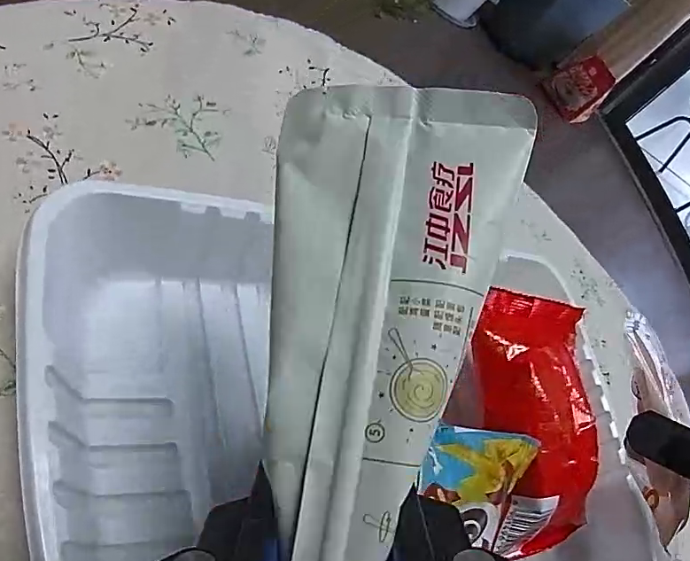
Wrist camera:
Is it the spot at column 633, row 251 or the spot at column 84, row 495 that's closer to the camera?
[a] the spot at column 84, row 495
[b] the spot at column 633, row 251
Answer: [a]
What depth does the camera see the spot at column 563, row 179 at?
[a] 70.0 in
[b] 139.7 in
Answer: [a]
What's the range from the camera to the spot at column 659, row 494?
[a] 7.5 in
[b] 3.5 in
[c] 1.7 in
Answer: [a]
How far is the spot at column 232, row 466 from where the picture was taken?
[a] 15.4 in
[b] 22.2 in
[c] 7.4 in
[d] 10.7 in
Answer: [c]
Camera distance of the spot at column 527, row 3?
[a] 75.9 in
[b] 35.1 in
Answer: [a]
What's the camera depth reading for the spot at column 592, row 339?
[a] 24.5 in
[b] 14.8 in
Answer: [b]
